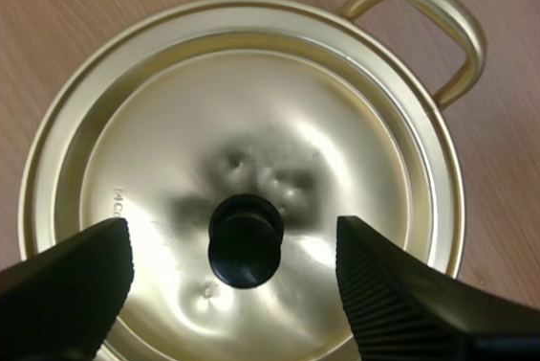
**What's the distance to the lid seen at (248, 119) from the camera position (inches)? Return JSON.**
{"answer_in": 5.8}

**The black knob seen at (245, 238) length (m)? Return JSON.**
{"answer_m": 0.033}

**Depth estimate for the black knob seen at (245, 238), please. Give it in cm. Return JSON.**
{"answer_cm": 11.6}

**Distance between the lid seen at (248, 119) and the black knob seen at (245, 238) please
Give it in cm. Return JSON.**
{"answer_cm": 5.0}

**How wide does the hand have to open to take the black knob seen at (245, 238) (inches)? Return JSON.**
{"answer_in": 0.9}

